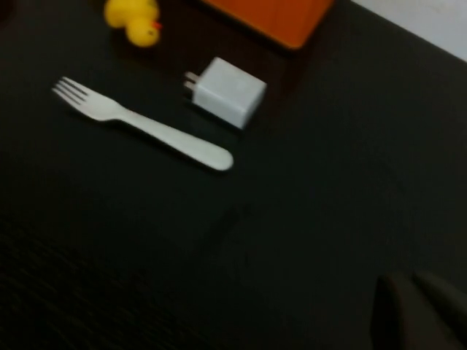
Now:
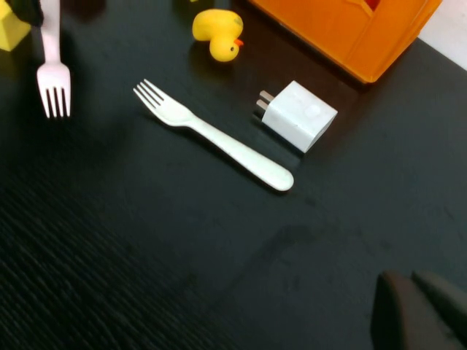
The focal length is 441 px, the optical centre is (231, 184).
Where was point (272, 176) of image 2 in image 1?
[211, 158]
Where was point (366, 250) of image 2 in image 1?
[309, 214]
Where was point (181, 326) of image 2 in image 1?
[137, 319]
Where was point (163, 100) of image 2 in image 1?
[87, 95]
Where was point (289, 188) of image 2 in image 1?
[230, 167]
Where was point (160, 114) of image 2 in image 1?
[86, 110]
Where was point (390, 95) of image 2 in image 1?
[318, 59]
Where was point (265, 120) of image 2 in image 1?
[195, 101]
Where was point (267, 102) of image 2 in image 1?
[193, 82]
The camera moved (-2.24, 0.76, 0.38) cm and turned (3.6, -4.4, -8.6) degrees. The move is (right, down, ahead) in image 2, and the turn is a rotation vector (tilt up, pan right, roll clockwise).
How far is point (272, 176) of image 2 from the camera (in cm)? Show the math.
Match in image 1: (211, 158)
Lens distortion: small
Corrected for the turn = (211, 158) rotated by (-3.6, 4.4, 8.6) degrees = (247, 185)
Parallax in x = 247 - 272 = -25 px
Pixels from centre = 247 - 231 = 16 px
Depth = (focal length · move right - pixels from centre · move ahead) / parallax = (441 · (-2.24) - 16 · 0.38) / (-25) = (-987.84 - 6.08) / (-25) = -993.92 / (-25) = 39.8 cm
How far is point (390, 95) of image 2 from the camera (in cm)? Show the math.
Match in image 1: (318, 59)
Lens distortion: small
Corrected for the turn = (318, 59) rotated by (-3.6, 4.4, 8.6) degrees = (368, 103)
Parallax in x = 368 - 390 = -22 px
Pixels from centre = 368 - 231 = 137 px
Depth = (focal length · move right - pixels from centre · move ahead) / parallax = (441 · (-2.24) - 137 · 0.38) / (-22) = (-987.84 - 52.06) / (-22) = -1039.9 / (-22) = 47.3 cm
